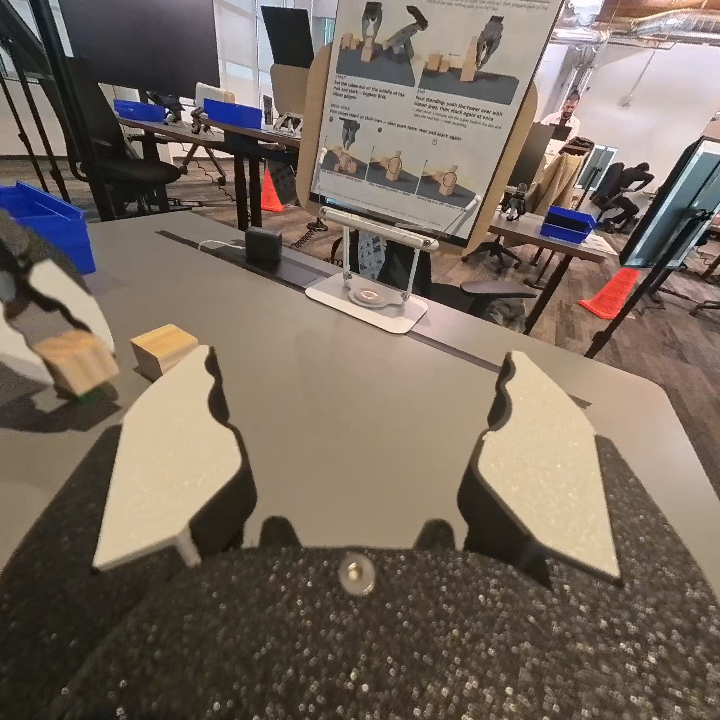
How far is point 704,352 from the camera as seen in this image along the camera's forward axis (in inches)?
98.53

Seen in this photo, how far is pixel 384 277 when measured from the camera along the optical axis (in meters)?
1.380

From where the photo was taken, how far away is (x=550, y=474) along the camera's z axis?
7.0 cm

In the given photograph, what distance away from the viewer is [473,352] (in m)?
0.548

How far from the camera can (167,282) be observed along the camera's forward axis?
0.564 metres

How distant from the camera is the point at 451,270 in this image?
3.095m

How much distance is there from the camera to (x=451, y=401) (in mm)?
435

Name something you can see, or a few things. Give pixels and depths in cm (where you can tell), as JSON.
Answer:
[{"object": "instruction sheet", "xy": [413, 111], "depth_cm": 43.8}, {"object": "larger cube", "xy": [163, 351], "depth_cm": 34.8}, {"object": "blue bin", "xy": [44, 229]}, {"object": "small black box", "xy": [263, 245], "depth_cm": 68.9}, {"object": "mid-sized cube", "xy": [76, 366], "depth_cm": 26.5}]

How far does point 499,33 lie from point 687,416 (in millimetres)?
2317

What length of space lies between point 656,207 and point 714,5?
251.97 inches

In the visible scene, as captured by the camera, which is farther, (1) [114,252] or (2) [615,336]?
(2) [615,336]

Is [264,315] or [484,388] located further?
[264,315]

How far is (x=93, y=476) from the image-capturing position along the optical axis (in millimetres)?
67

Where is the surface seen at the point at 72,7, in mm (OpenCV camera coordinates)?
(-2490, -3063, 2682)

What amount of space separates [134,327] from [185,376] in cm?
44.9

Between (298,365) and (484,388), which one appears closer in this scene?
(298,365)

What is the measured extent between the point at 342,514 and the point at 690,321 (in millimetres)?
4297

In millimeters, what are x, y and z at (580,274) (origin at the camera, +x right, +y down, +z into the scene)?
(2630, -1015, 3662)
